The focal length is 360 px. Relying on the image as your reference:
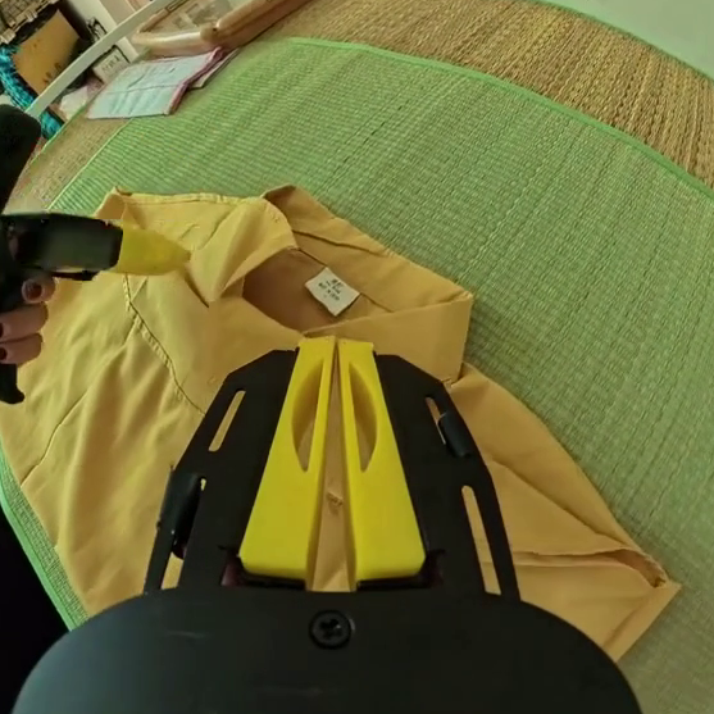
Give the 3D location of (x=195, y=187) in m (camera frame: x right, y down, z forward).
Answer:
(-0.167, -0.177, 0.328)

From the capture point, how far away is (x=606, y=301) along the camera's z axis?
216 mm

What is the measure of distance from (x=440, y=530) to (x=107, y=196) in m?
0.45

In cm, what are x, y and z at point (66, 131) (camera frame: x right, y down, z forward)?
(-56.9, -44.9, 48.1)

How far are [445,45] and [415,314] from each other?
365 millimetres

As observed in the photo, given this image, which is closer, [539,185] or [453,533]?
[453,533]

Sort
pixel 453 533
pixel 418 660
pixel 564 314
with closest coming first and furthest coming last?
pixel 418 660 < pixel 453 533 < pixel 564 314

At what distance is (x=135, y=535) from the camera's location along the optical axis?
0.715ft

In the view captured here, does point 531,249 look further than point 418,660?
Yes

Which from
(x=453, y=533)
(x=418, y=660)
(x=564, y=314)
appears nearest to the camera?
(x=418, y=660)

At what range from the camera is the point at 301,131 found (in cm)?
31.9

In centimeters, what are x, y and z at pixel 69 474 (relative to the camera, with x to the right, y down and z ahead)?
(-23.9, 10.0, 23.4)

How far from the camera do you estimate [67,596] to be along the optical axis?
20.9 cm

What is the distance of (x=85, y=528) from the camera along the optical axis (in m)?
0.22

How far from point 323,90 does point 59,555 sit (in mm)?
524

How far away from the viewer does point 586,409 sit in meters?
0.20

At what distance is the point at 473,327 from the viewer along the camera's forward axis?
232 mm

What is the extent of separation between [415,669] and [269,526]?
0.122ft

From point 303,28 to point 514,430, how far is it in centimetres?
57.9

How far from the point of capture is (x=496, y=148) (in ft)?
0.88

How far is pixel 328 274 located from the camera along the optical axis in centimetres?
25.8

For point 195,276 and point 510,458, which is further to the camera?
point 195,276

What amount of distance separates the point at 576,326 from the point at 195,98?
52.8 centimetres
